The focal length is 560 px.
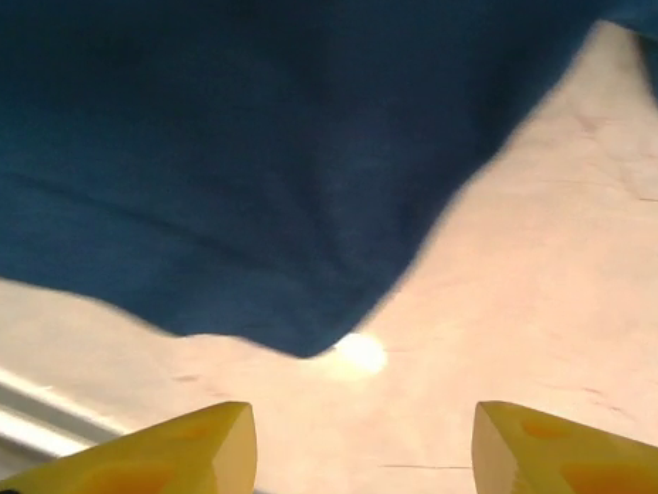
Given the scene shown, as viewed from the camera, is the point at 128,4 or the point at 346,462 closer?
the point at 128,4

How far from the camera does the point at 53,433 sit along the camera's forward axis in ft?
0.511

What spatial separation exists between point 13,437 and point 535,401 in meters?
0.157

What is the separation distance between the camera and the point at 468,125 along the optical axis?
0.139 meters

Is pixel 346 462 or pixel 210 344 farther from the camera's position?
pixel 346 462

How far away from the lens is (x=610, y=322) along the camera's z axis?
0.180m

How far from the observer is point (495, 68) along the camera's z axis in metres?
0.132

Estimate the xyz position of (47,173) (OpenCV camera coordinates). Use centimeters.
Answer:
(-6.4, -1.7, 12.8)

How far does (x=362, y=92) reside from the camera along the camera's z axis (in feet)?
0.423

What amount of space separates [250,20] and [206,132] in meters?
0.027

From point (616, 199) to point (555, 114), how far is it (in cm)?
3.6

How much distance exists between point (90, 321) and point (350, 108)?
0.085 metres

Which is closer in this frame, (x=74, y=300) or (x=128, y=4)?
(x=128, y=4)

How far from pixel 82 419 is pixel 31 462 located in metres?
0.020

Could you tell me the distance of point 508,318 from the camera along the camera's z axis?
0.171 meters

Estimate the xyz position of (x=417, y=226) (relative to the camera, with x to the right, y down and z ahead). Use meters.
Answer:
(0.024, -0.006, 0.150)

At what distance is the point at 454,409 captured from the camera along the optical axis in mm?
183

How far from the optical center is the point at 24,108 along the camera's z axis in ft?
0.401

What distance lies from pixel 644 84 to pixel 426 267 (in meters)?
0.079

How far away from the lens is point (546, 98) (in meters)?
0.142

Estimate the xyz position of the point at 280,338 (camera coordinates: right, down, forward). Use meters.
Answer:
(-0.013, 0.025, 0.157)

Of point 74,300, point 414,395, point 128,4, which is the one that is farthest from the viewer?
point 414,395

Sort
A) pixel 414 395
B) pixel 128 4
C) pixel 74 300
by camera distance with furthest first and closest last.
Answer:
pixel 414 395 > pixel 74 300 > pixel 128 4
